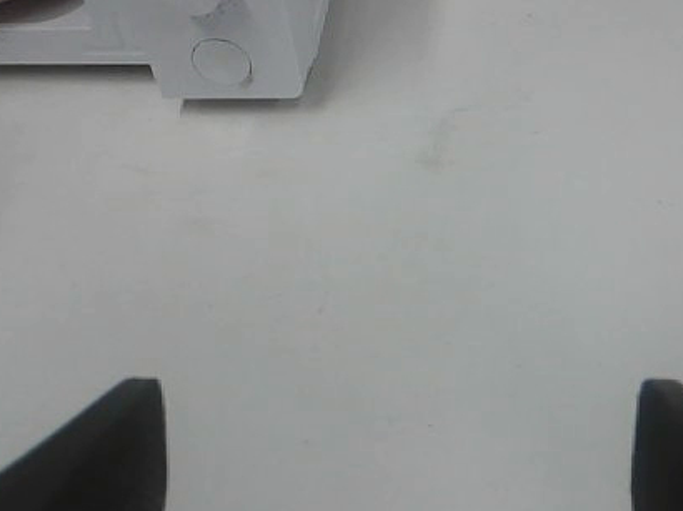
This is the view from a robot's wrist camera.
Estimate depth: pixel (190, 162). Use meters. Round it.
Somewhere near 0.53 m.
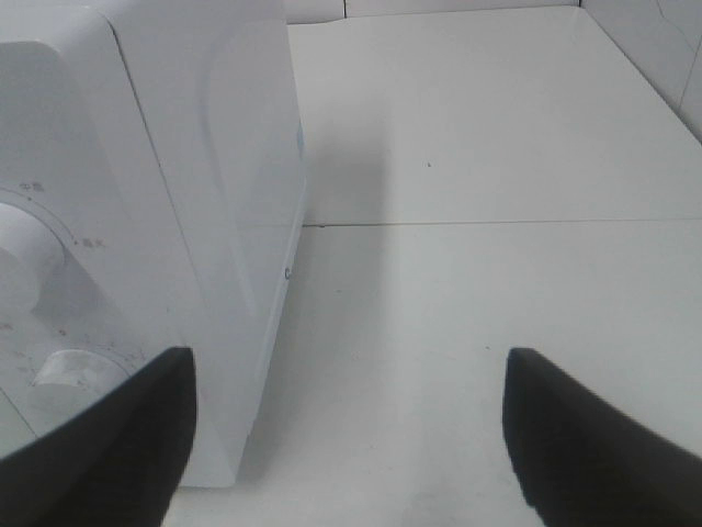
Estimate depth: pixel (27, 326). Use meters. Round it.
Somewhere near 0.22 m.
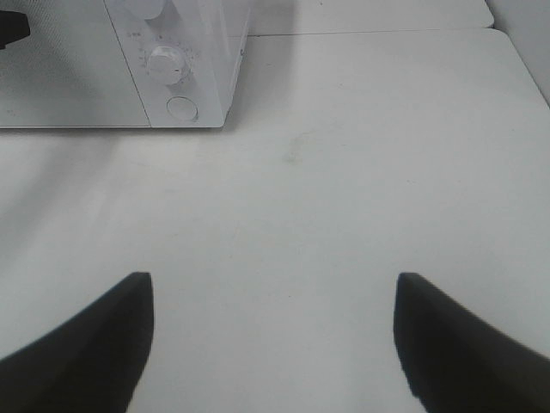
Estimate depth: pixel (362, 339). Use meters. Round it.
Somewhere near 0.36 m.
